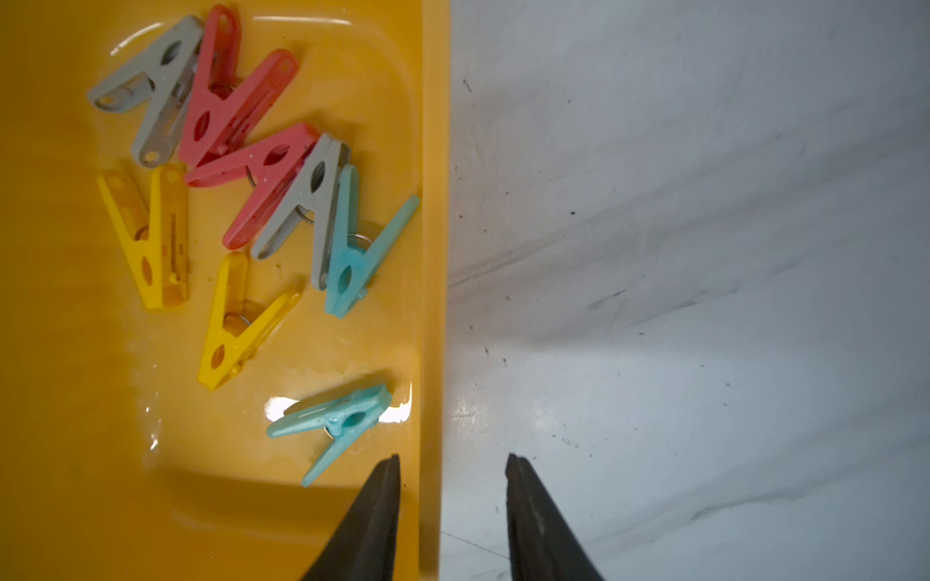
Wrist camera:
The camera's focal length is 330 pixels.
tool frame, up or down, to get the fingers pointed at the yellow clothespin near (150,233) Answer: Up.
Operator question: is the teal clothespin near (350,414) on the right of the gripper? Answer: No.
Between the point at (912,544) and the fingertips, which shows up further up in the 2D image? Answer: The fingertips.
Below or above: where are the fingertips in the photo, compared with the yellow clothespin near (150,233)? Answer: Below.
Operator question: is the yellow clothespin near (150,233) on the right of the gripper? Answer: No.
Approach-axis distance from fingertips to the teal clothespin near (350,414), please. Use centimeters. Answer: 4.2 centimeters.
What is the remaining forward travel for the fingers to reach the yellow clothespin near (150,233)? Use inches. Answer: 2.6 inches.
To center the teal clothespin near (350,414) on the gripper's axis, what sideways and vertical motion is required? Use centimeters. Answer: Left 4.6 centimeters; down 2.1 centimeters.
